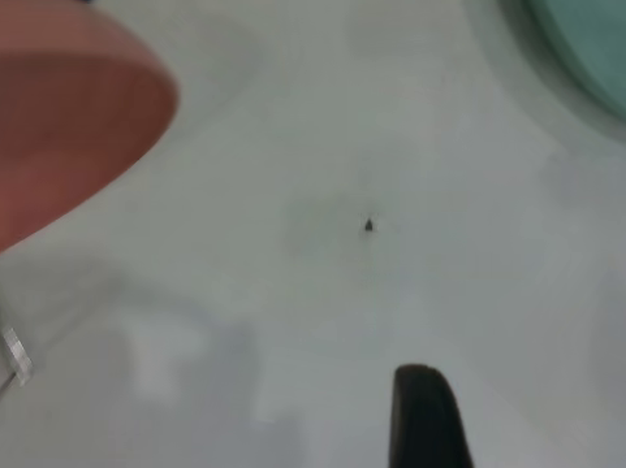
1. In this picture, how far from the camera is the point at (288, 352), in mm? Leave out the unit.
311
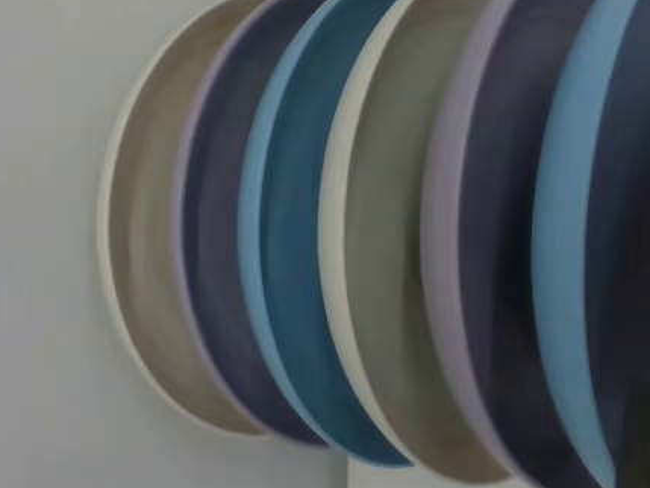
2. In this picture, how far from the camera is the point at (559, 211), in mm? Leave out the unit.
227
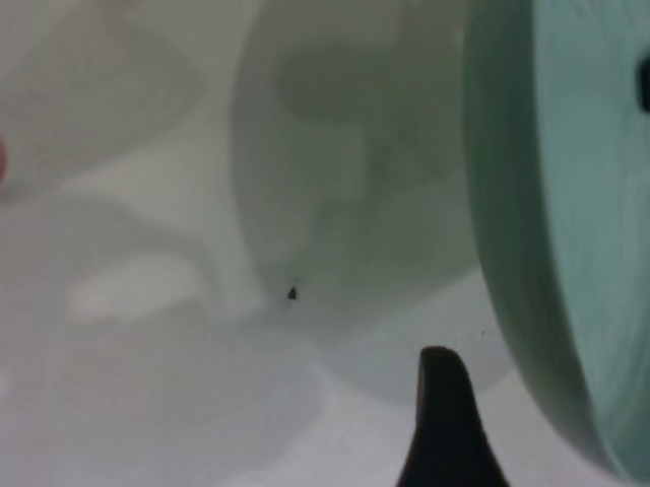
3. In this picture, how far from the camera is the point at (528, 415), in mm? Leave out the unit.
297
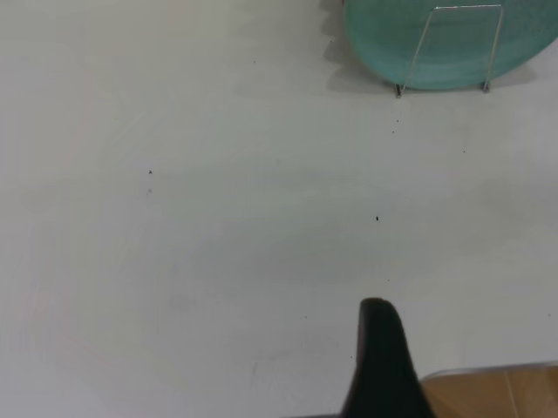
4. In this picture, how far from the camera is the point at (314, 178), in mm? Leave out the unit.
488
